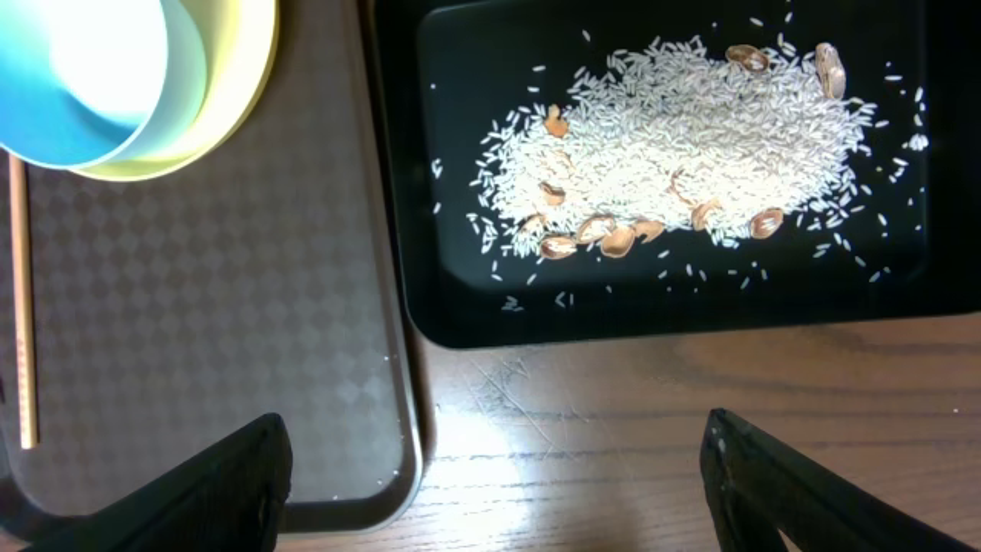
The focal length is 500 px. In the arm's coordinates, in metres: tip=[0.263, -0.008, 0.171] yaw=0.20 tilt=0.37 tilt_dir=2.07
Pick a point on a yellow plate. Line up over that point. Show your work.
Yellow plate: pixel (236, 22)
Spot straight below the gripper: (524, 313)
Error right in the picture ~ -0.160 m
Error up in the picture ~ 0.159 m
Picture right, in the arm's axes = (cos(yaw), sin(yaw)) = (cos(0.20), sin(0.20)) = (0.980, 0.199)
Picture up, in the arm's axes = (-sin(yaw), cos(yaw)) = (-0.199, 0.980)
Move = error right * picture right + error up * picture up = -0.160 * (0.980, 0.199) + 0.159 * (-0.199, 0.980) = (-0.188, 0.124) m
New position = tip + move = (0.263, -0.008) + (-0.188, 0.124) = (0.075, 0.116) m
Length of the move = sqrt((-0.188)**2 + 0.124**2) = 0.225 m
Lined up before the move (within 0.02 m)? 0.225 >= 0.02, so no
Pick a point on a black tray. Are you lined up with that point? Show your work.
Black tray: pixel (465, 46)
Spot straight below the gripper: (524, 313)
Error right in the picture ~ -0.033 m
Error up in the picture ~ 0.143 m
Picture right, in the arm's axes = (cos(yaw), sin(yaw)) = (cos(0.20), sin(0.20)) = (0.980, 0.199)
Picture up, in the arm's axes = (-sin(yaw), cos(yaw)) = (-0.199, 0.980)
Move = error right * picture right + error up * picture up = -0.033 * (0.980, 0.199) + 0.143 * (-0.199, 0.980) = (-0.061, 0.134) m
New position = tip + move = (0.263, -0.008) + (-0.061, 0.134) = (0.202, 0.126) m
Length of the move = sqrt((-0.061)**2 + 0.134**2) = 0.147 m
Lined up (within 0.02 m)? 0.147 >= 0.02, so no
